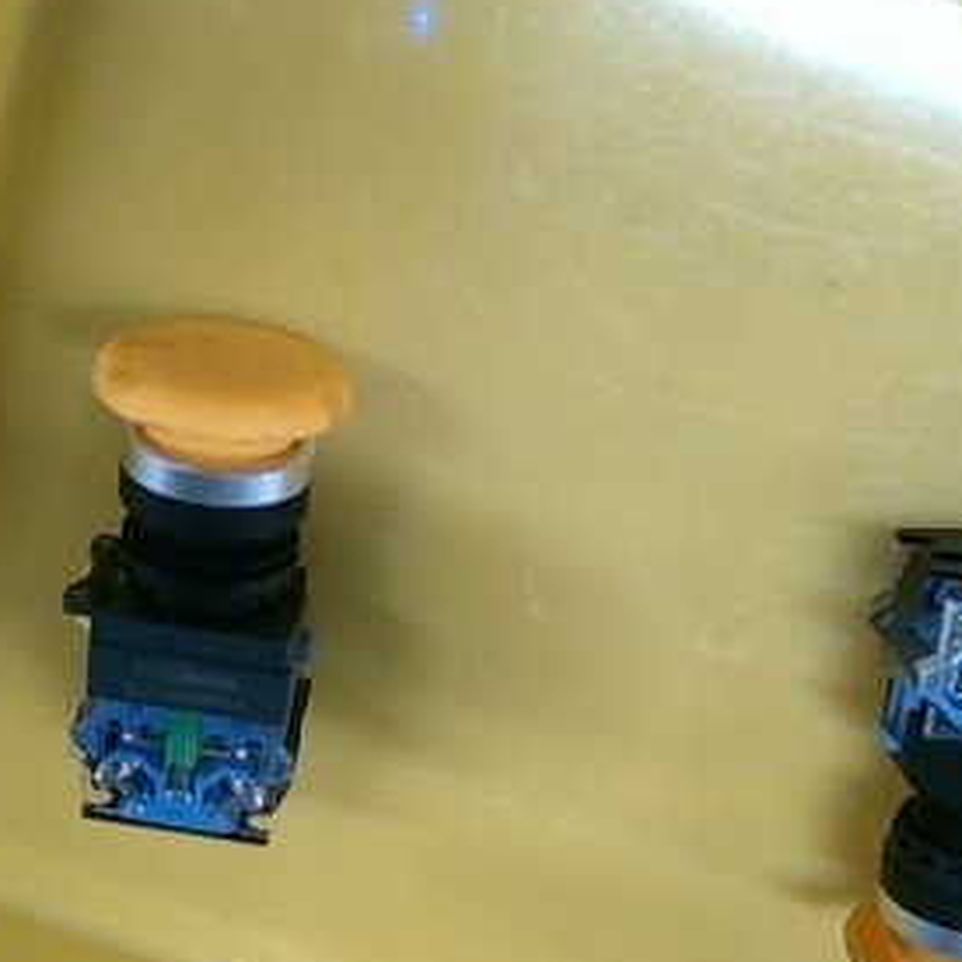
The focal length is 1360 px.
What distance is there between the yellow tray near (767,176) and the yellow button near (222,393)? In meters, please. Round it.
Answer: 0.08 meters
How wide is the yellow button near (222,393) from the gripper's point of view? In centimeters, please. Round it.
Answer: 2 centimeters
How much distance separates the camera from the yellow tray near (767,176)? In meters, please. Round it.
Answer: 0.19 meters
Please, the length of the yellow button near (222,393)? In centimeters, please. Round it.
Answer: 4 centimeters
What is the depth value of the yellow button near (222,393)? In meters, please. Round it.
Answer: 0.19 meters
